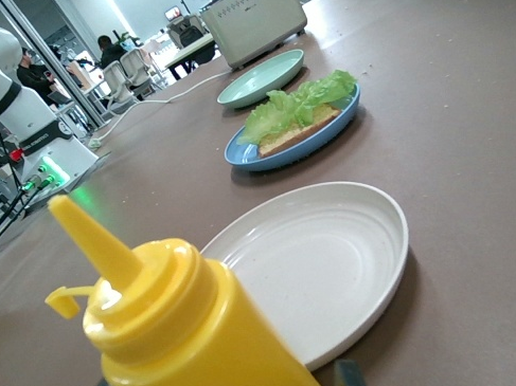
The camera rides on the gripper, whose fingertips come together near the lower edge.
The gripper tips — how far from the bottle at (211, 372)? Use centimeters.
6.1

